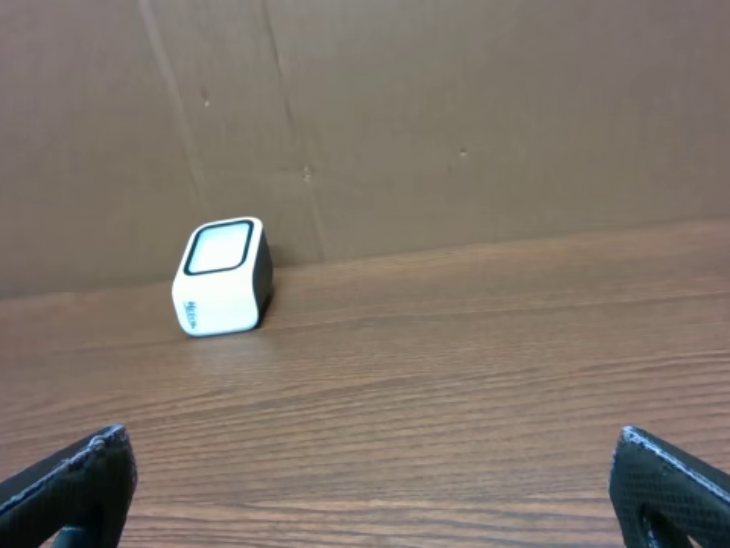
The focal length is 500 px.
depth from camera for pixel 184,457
About 0.374 m.
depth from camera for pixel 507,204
About 0.596 m.
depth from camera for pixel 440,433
About 0.348 m.
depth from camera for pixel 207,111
About 0.602 m.
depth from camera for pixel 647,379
About 0.357 m.
